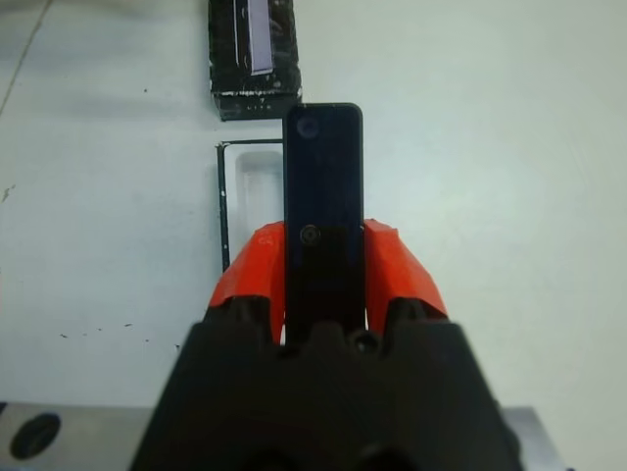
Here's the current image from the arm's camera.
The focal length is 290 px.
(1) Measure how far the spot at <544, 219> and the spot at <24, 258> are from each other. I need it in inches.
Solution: 12.7
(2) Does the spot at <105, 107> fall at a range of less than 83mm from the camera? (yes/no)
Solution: No.
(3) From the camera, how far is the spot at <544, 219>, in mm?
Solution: 191
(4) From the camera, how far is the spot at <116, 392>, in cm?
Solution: 15.9
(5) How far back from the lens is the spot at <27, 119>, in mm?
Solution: 181
